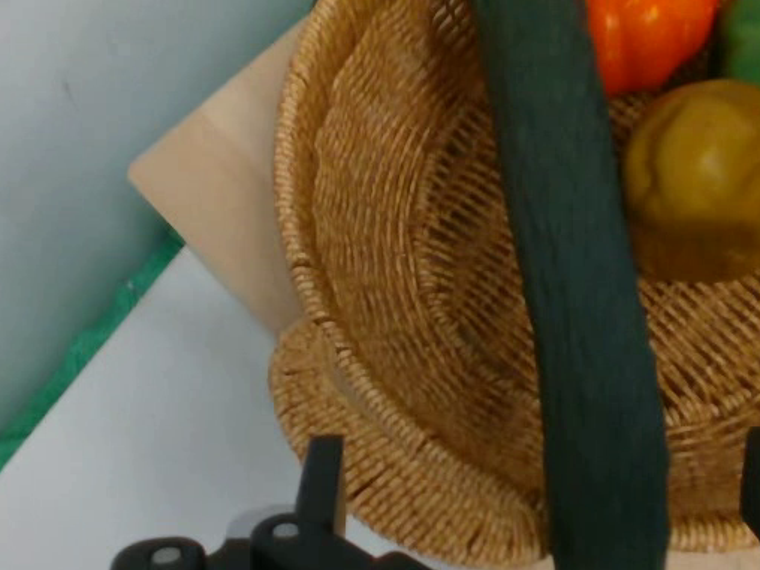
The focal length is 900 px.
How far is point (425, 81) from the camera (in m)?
0.387
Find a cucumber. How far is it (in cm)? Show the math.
Location: (579, 323)
Endpoints: (526, 301), (635, 285)
Span in the image = sqrt((635 - 526)**2 + (301 - 285)**2) = 110 px
Physical span ~ 3.3 cm
Depth = focal length * physical span / span in the image = 900 * 3.3 / 110 = 27.0 cm
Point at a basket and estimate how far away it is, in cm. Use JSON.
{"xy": [409, 295], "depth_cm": 37.0}
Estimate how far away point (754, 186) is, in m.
0.283
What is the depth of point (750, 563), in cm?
34.1
